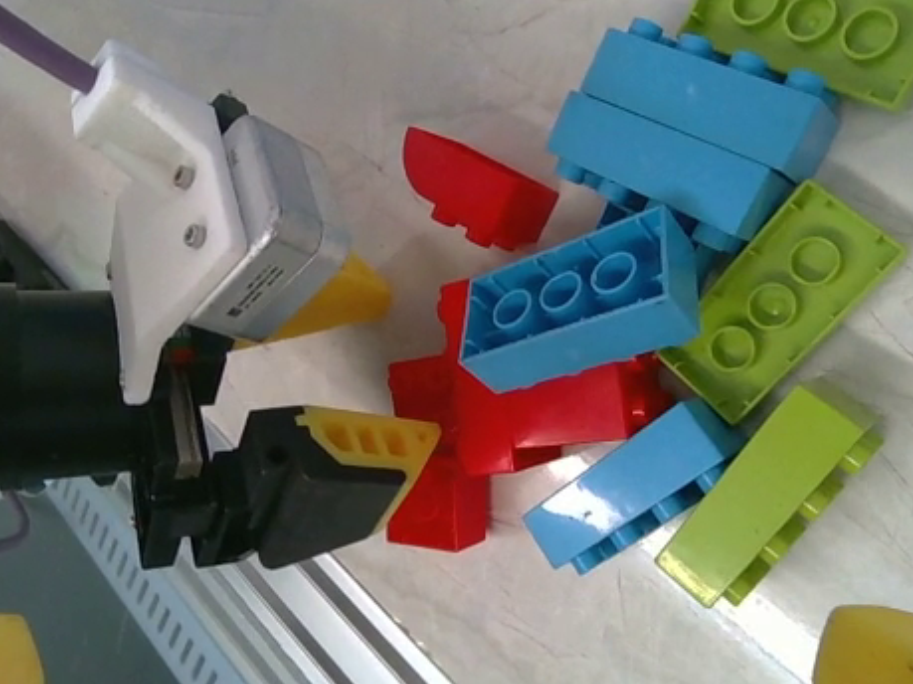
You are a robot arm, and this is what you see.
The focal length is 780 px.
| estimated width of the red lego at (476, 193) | 25 mm |
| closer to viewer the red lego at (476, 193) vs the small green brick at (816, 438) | The small green brick |
